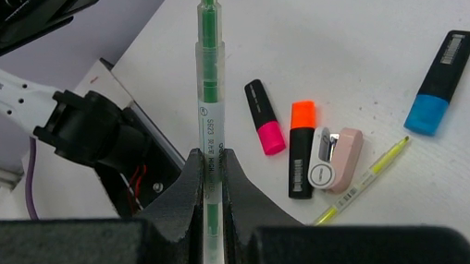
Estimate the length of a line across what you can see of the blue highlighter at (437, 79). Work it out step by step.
True size ≈ 2.6 cm
Endpoints: (426, 75), (455, 87)
Size in the image = √((455 - 426)² + (87 - 75)²) = 31 px
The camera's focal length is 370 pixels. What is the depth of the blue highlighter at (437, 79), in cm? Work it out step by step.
Depth = focal length · true size / size in the image = 370 · 2.6 / 31 = 31.0 cm
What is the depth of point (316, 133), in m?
0.357
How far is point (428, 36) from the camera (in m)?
0.360
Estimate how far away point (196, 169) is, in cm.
11.9
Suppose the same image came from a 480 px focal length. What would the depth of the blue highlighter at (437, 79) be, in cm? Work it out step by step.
Depth = focal length · true size / size in the image = 480 · 2.6 / 31 = 40.3 cm
